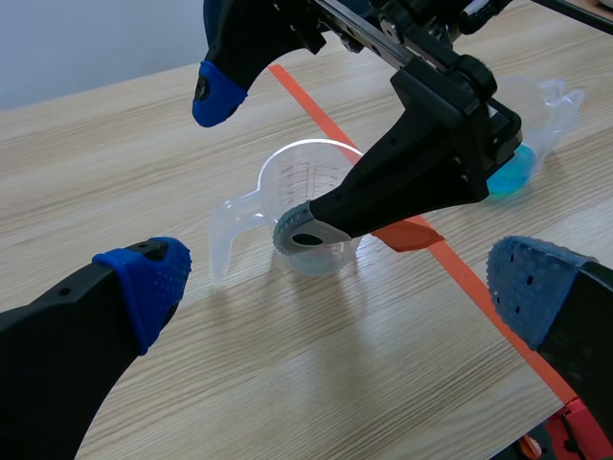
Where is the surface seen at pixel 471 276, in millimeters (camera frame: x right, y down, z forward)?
(145, 34, 335)

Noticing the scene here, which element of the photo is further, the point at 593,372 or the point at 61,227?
the point at 61,227

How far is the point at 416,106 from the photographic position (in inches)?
4.39

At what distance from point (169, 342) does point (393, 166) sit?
257mm

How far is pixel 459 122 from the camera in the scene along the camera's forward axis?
0.103 metres

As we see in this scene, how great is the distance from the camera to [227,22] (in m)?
0.201

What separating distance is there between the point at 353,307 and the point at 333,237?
0.184 metres

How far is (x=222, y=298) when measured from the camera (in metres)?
0.329

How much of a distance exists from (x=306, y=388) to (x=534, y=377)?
174mm

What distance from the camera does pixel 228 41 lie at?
0.207 meters

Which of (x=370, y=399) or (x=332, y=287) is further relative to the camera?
(x=332, y=287)

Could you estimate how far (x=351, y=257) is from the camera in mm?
350

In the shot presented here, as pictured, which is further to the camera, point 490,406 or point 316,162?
point 316,162

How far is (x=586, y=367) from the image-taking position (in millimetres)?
74

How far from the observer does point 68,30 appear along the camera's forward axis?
0.813m

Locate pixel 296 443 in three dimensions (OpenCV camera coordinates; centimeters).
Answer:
(-0.9, 14.3, 26.1)

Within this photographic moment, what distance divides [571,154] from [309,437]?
419 mm

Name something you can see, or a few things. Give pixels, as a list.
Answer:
- clear beaker (308, 187)
